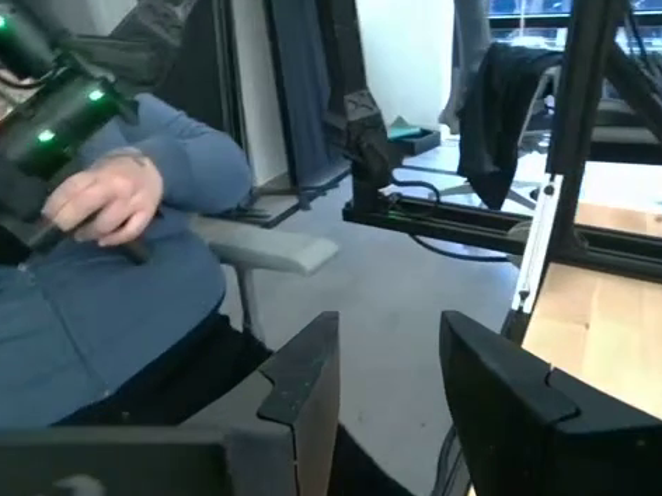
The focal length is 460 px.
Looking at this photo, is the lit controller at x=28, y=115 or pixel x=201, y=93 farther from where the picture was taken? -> pixel x=201, y=93
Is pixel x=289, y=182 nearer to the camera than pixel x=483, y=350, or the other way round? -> pixel x=483, y=350
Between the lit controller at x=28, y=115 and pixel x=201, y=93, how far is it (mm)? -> 2206
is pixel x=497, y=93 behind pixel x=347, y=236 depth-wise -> No
